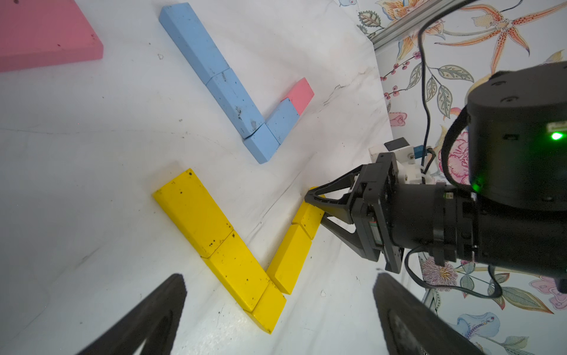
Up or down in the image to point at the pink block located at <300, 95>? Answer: Up.
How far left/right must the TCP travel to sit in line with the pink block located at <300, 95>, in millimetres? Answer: 26 mm to the right.
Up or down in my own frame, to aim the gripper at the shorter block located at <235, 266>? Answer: Down.
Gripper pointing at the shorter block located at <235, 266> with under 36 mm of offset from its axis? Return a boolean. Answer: False
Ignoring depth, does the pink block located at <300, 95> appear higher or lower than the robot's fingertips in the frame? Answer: Higher.
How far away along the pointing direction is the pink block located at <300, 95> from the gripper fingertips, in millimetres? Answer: 227 mm.
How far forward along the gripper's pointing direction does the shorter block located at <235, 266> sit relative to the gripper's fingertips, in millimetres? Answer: 52 mm.
